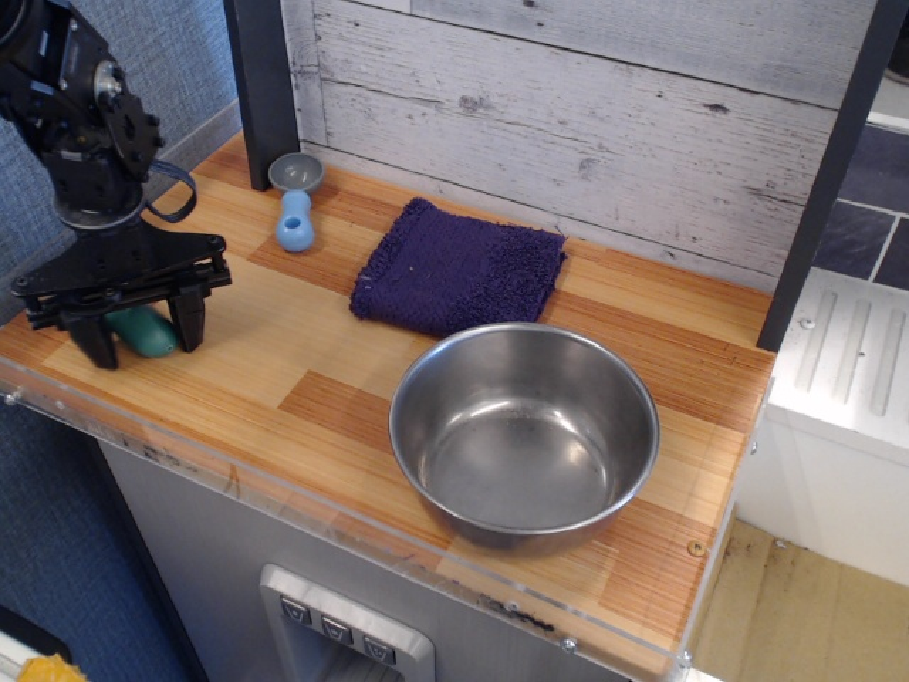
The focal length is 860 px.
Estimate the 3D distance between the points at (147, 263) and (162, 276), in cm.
2.9
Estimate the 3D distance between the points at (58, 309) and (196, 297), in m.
0.067
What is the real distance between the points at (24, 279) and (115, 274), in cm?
4.5
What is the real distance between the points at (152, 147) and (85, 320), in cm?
9.9
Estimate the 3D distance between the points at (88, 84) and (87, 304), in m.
0.142
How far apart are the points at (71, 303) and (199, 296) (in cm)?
6.2
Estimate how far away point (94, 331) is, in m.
0.445
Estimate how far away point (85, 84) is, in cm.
33.2
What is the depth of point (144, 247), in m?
0.421
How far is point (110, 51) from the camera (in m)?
0.349
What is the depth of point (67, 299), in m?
0.434
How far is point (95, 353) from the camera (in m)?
0.458
